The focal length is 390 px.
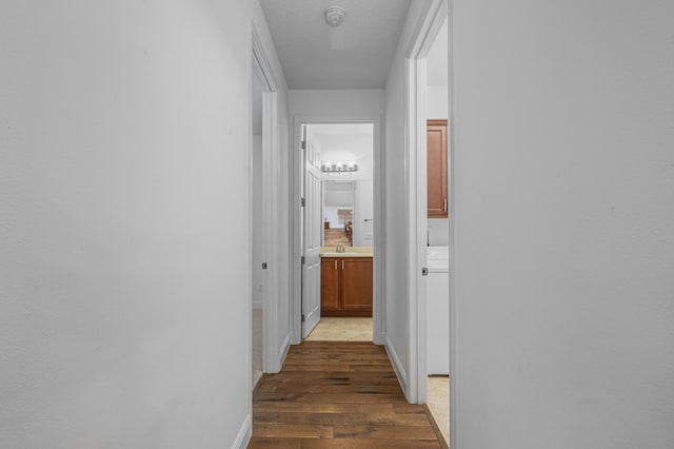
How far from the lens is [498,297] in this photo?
1184 mm

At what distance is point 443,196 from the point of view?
3.60 metres

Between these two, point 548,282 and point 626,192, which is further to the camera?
point 548,282

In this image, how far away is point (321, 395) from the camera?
9.16 ft

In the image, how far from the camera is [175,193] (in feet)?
4.02

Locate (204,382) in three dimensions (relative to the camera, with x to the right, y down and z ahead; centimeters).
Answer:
(-51, 61, 150)

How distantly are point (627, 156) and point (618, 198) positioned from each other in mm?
72

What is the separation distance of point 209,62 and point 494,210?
1.20 metres

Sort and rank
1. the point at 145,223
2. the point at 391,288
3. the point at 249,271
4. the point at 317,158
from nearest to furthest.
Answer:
1. the point at 145,223
2. the point at 249,271
3. the point at 391,288
4. the point at 317,158

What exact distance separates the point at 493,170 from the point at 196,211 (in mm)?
1021

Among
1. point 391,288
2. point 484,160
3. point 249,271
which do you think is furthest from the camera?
point 391,288

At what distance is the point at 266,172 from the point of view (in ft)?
10.8

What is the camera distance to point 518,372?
1.05 metres

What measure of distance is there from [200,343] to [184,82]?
930 millimetres

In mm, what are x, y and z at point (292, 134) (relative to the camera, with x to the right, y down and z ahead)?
(-464, -933, 4039)

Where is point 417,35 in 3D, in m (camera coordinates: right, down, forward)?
(0.48, -1.12, 2.31)

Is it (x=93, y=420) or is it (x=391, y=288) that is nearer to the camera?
(x=93, y=420)

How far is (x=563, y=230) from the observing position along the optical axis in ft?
2.75

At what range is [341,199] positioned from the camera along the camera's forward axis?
5.66 m

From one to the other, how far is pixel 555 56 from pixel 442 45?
2.42m

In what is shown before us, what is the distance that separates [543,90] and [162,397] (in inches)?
51.5

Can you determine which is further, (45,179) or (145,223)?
(145,223)

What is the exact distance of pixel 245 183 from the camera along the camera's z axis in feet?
7.02
